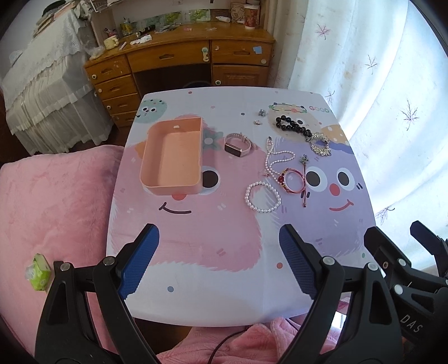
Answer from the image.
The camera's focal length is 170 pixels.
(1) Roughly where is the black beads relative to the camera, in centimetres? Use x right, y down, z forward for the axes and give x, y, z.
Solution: (20.4, -13.8, 43.2)
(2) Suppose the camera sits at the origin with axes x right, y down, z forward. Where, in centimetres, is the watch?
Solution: (4.6, -7.5, 42.3)
